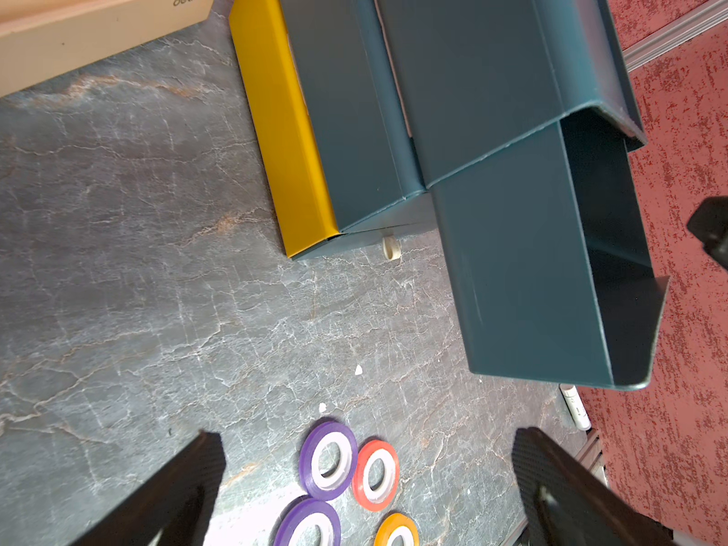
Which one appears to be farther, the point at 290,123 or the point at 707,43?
the point at 707,43

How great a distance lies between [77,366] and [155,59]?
205mm

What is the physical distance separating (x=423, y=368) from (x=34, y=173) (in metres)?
0.349

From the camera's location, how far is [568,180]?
0.108 metres

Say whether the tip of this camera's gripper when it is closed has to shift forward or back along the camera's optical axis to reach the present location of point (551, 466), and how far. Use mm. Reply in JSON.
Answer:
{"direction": "back", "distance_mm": 19}

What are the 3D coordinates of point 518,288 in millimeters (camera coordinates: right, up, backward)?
(65, -6, -127)

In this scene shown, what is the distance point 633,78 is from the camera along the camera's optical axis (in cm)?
64.8

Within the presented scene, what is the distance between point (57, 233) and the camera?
6.98 inches

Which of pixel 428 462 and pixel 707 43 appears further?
pixel 707 43

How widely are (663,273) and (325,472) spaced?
74.6 cm

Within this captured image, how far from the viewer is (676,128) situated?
0.596 m

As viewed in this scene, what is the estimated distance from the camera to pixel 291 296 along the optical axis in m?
0.264

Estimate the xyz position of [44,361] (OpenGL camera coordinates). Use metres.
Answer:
(-0.170, -0.044, -0.165)

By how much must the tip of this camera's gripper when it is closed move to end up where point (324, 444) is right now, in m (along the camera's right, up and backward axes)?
(-0.034, -0.082, -0.157)

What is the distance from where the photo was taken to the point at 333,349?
28.1cm

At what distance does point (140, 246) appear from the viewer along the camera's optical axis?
20.2 centimetres

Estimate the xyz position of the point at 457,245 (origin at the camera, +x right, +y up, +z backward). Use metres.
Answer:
(0.045, 0.012, -0.146)

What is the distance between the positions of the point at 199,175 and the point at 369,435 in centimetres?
25.5

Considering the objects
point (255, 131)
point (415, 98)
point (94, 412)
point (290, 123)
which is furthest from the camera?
point (255, 131)

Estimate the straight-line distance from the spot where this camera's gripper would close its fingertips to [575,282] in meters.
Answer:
0.091

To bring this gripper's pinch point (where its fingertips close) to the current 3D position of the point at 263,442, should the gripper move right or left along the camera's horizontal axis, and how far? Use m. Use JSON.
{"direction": "left", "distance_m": 0.076}

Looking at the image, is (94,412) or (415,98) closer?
(415,98)

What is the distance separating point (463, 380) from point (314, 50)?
1.224ft

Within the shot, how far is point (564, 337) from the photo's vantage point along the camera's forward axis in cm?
11.7

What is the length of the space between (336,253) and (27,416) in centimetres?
22.2

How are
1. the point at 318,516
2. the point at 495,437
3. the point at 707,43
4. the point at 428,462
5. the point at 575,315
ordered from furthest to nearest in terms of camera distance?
the point at 707,43 → the point at 495,437 → the point at 428,462 → the point at 318,516 → the point at 575,315

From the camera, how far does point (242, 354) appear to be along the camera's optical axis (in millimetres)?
230
